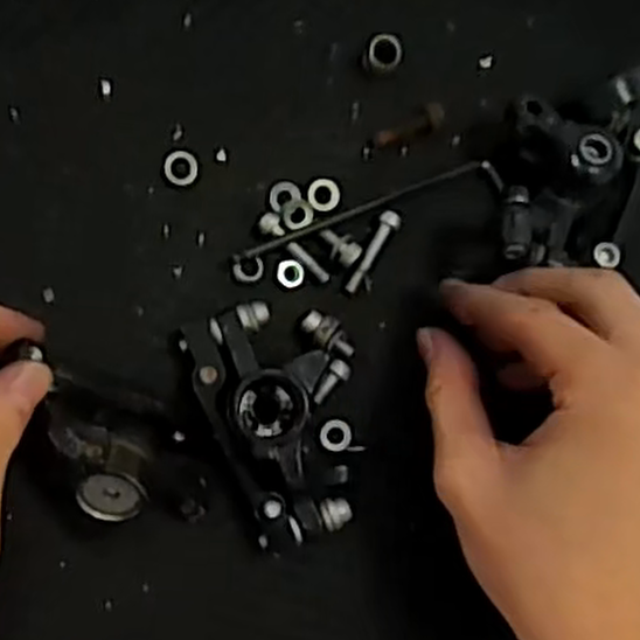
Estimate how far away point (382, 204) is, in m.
0.343
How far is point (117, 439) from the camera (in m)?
0.296
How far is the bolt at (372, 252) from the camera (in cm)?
34.8
